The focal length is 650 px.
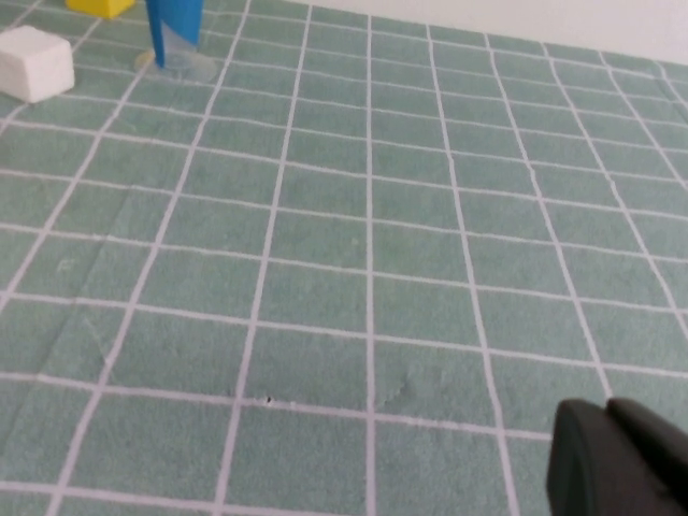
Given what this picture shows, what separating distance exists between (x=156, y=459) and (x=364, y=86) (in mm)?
315

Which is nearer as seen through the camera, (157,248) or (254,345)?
(254,345)

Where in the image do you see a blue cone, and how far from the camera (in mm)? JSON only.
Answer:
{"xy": [174, 32], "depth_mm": 405}

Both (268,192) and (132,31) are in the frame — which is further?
(132,31)

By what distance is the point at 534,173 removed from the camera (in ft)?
1.296

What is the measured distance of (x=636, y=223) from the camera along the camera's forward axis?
36.8 centimetres

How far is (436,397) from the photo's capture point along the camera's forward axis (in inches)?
9.93

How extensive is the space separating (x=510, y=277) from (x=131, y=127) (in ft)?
0.730

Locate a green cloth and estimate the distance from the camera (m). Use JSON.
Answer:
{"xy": [366, 270], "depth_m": 0.304}

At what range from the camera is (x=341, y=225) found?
328 millimetres

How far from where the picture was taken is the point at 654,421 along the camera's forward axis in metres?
0.102

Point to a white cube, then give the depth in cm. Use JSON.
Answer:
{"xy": [34, 63], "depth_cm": 36.0}

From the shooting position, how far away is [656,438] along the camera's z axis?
0.314ft

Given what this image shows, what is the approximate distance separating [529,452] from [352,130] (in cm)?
23.3

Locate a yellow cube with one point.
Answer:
(100, 5)

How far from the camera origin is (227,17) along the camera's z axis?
0.508 m

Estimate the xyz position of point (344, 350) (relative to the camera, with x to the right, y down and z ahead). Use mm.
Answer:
(4, 34, 263)

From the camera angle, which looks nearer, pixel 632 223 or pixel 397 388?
pixel 397 388

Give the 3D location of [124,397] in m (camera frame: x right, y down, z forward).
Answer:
(-0.075, 0.046, 0.232)

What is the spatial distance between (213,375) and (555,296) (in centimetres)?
16.6

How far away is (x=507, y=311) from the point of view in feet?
0.973
